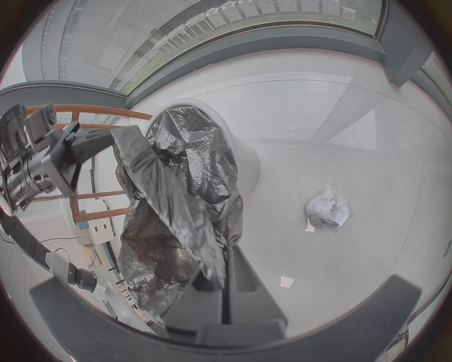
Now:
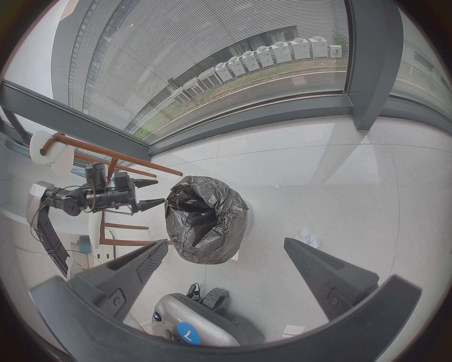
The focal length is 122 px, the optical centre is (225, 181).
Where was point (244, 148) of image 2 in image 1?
[246, 78]
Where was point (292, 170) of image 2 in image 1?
[314, 107]
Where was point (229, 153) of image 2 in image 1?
[225, 85]
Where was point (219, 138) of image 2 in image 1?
[210, 69]
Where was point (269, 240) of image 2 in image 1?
[279, 199]
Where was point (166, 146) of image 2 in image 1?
[144, 92]
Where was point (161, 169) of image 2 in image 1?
[136, 116]
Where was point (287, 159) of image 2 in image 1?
[307, 93]
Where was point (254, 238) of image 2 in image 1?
[259, 197]
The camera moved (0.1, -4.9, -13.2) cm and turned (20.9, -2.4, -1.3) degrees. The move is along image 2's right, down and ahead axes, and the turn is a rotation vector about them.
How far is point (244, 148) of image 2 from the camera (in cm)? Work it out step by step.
In image 1: (246, 78)
Lens distortion: too large to triangulate
Depth by eye ≈ 55.6 cm
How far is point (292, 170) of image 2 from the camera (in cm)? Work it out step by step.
In image 1: (314, 107)
Lens distortion: too large to triangulate
Depth by eye ≈ 42.9 cm
